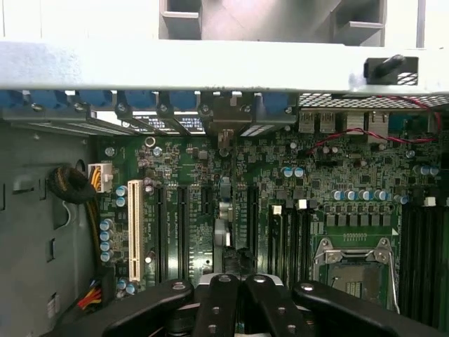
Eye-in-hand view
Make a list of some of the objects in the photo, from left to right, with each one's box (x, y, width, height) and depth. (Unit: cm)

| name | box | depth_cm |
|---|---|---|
| black cable bundle | [48, 166, 48, 38] | 18.5 |
| white power connector | [88, 163, 26, 30] | 22.6 |
| green motherboard | [98, 130, 343, 180] | 25.0 |
| blue capacitor | [100, 218, 13, 13] | 23.9 |
| blue capacitor | [100, 251, 13, 12] | 23.9 |
| blue capacitor | [100, 241, 11, 11] | 23.9 |
| blue capacitor | [100, 230, 12, 12] | 23.9 |
| blue capacitor | [116, 185, 12, 12] | 23.8 |
| blue capacitor | [116, 197, 10, 10] | 23.8 |
| blue capacitor | [117, 279, 10, 11] | 24.2 |
| blue capacitor | [126, 283, 9, 12] | 24.3 |
| beige expansion slot | [128, 180, 17, 102] | 23.5 |
| black memory slot | [155, 187, 13, 97] | 24.6 |
| black memory slot | [177, 186, 12, 93] | 24.6 |
| black memory slot | [201, 186, 12, 29] | 24.5 |
| black memory slot | [247, 186, 12, 81] | 24.5 |
| blue capacitor | [282, 167, 11, 11] | 24.3 |
| black memory slot | [288, 209, 12, 80] | 24.9 |
| blue capacitor | [294, 167, 10, 11] | 24.1 |
| black memory slot | [298, 211, 13, 69] | 24.6 |

